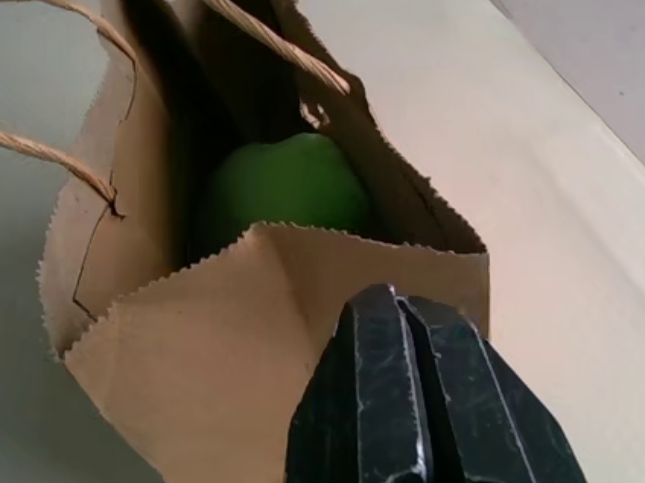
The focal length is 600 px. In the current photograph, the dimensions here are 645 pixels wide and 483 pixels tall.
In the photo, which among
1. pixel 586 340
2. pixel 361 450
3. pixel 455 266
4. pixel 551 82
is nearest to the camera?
pixel 361 450

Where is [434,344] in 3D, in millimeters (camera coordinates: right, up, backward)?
(14, -13, -73)

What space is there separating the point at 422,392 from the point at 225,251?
0.245ft

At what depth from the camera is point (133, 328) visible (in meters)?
0.132

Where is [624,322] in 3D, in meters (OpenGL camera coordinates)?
(0.131, -0.035, -0.254)

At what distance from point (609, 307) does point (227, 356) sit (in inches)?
7.40

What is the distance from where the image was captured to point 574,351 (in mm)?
249

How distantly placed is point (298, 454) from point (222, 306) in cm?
7.9

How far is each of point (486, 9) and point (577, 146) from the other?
14.7cm

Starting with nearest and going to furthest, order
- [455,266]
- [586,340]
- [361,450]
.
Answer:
[361,450], [455,266], [586,340]

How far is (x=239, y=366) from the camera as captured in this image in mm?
149

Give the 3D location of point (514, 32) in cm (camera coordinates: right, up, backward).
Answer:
(12.9, 14.1, -39.6)

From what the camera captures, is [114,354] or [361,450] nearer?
[361,450]

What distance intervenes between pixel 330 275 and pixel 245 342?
0.030 metres

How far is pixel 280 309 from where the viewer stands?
143mm

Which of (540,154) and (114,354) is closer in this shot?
(114,354)

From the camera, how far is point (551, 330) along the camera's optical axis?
25.6 centimetres

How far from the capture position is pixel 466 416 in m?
0.063

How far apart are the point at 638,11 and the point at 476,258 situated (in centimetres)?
38.3

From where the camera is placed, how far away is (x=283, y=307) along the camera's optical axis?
143 mm

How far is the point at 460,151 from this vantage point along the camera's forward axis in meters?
0.329

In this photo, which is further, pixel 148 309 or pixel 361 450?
pixel 148 309

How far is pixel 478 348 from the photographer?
7.3cm
